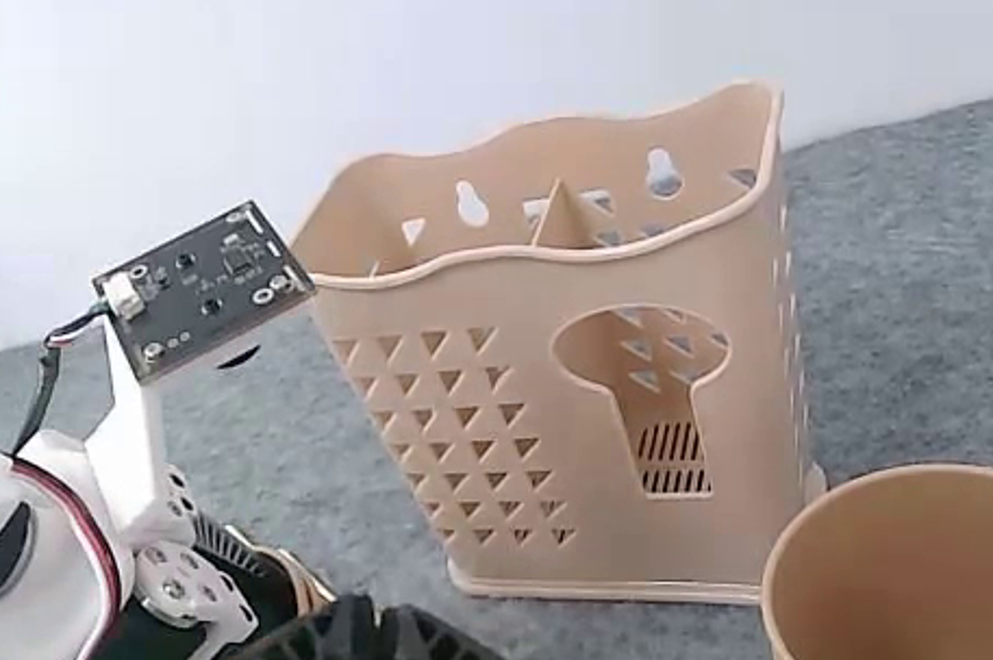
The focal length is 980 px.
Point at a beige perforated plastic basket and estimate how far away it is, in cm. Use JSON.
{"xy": [555, 302], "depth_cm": 27.1}
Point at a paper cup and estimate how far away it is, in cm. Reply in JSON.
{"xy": [946, 604], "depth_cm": 26.3}
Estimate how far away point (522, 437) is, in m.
0.317
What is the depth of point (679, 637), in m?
0.347
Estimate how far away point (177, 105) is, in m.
0.572
